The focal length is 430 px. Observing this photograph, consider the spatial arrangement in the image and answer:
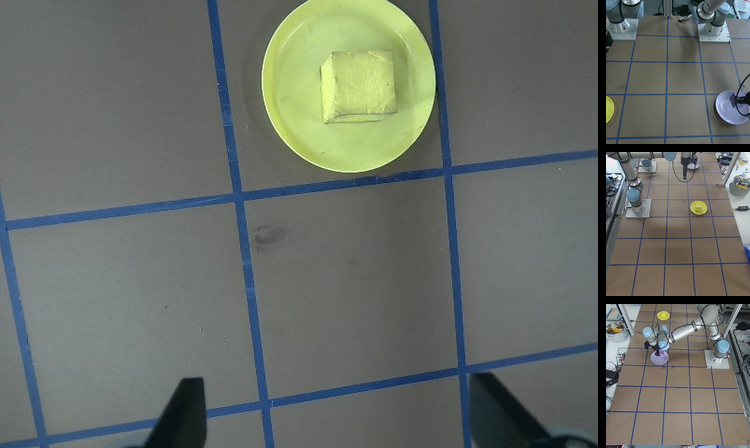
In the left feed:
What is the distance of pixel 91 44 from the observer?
0.433m

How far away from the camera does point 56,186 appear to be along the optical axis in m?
0.443

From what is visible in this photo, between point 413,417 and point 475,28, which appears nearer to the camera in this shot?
point 475,28

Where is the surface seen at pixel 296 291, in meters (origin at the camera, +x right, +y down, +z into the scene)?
(-0.007, 0.075, 0.484)

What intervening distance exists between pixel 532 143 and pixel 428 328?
246 mm

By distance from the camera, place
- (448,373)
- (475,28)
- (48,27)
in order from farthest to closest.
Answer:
(448,373) → (475,28) → (48,27)

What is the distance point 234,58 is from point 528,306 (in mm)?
443

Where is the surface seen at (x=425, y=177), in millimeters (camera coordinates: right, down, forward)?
(139, -52, 487)

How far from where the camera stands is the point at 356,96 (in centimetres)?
40.6

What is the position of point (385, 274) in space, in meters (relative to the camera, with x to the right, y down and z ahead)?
(0.095, 0.059, 0.494)

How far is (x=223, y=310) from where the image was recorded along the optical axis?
1.565 feet

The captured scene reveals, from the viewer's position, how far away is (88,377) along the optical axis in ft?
1.535

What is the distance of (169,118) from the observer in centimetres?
44.9

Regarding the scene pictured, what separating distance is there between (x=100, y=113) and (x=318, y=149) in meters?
0.229

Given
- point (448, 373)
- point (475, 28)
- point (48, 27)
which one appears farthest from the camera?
point (448, 373)

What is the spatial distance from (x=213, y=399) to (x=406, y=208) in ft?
1.005

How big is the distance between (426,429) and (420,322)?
0.134 m

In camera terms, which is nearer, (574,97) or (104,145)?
(104,145)

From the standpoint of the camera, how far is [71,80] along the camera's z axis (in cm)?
43.4

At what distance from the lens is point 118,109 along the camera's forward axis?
17.41 inches

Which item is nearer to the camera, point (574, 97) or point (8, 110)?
point (8, 110)

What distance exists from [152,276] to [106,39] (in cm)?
24.7

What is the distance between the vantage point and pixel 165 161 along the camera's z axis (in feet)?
1.487
